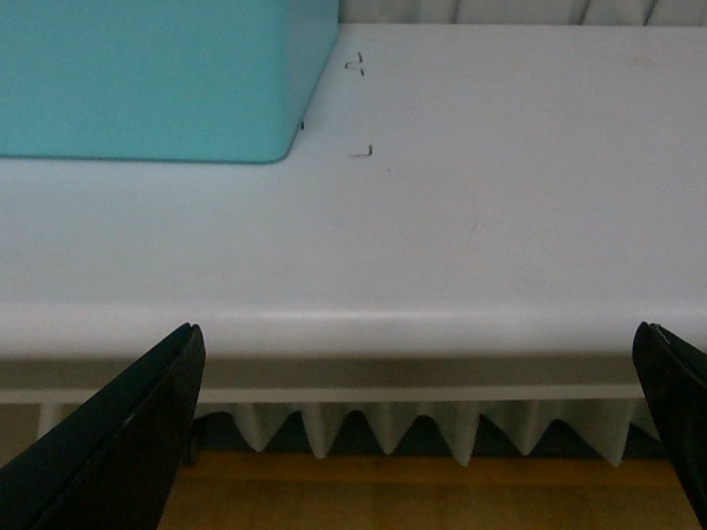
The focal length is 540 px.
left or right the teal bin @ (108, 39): Left
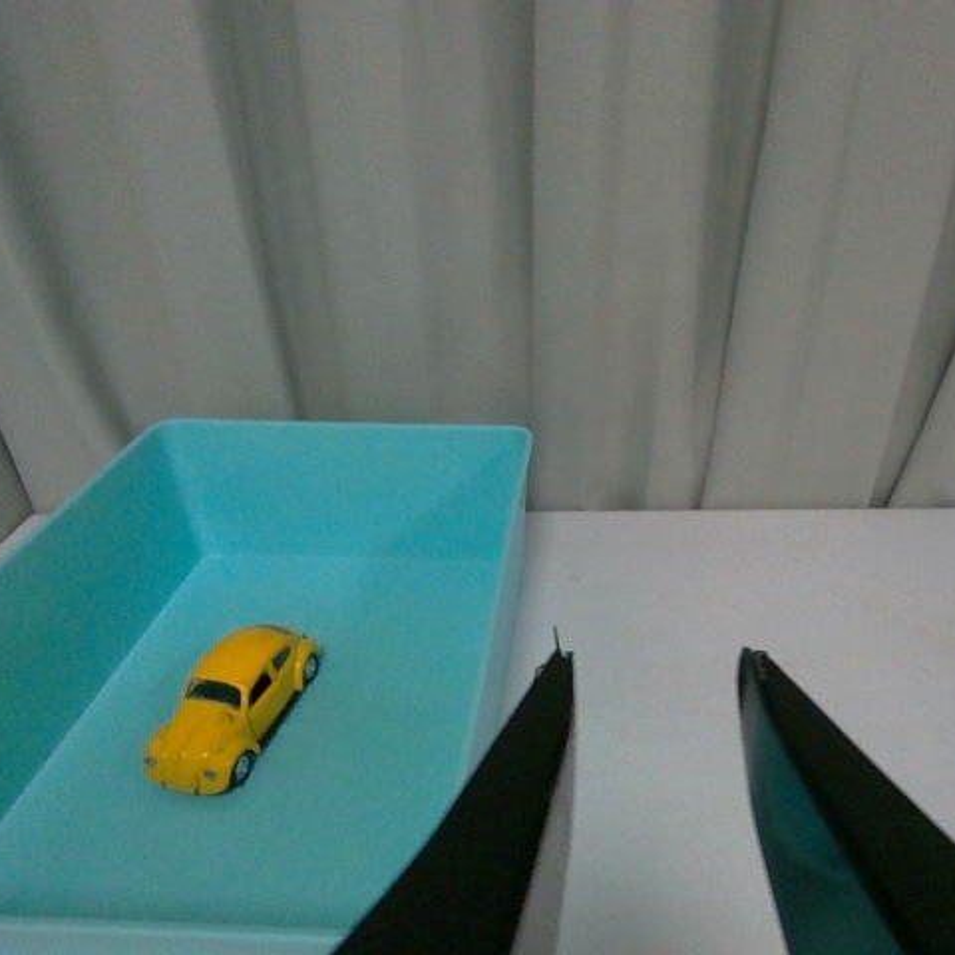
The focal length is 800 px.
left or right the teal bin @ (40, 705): Left
